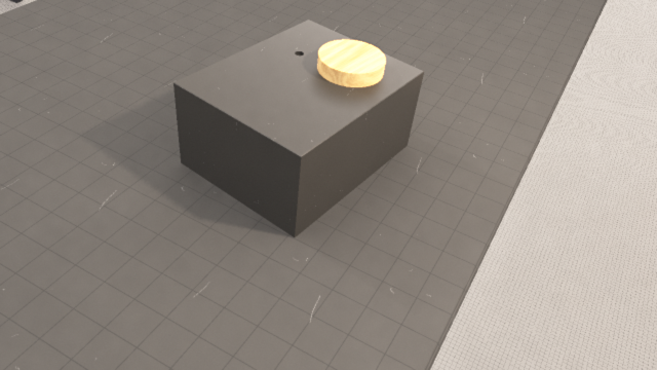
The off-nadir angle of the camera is 49 deg.
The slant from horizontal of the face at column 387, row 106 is 90 deg.
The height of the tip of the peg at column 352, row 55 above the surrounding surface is 0.01 meters.
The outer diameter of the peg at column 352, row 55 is 0.05 meters.
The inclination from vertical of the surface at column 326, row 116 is 90 deg.
